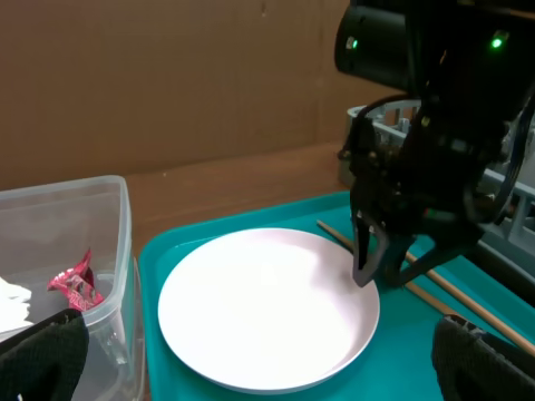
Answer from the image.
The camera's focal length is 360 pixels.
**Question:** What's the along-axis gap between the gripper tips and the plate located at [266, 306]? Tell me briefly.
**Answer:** Around 6.8 in to go.

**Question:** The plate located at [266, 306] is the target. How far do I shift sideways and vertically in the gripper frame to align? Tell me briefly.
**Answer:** You'd move 0.2 in right and 5.9 in down.

